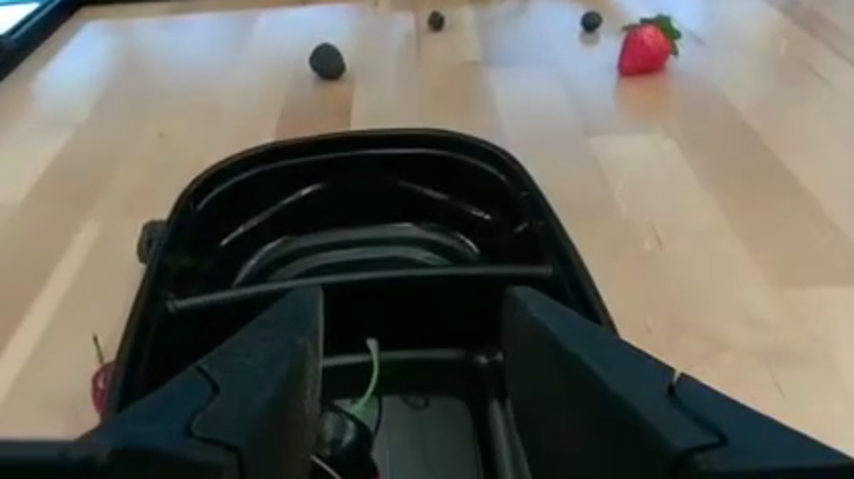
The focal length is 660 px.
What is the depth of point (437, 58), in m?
0.49
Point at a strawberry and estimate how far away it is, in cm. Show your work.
Position in the image: (651, 37)
Endpoints: (645, 18), (651, 71)
Size in pixels = sqrt((651 - 645)**2 + (71 - 18)**2) = 53 px
Real size ~ 3.5 cm
Depth = focal length * real size / size in pixels = 660 * 3.5 / 53 = 43.6 cm
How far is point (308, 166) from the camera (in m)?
0.31
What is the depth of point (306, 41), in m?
0.54
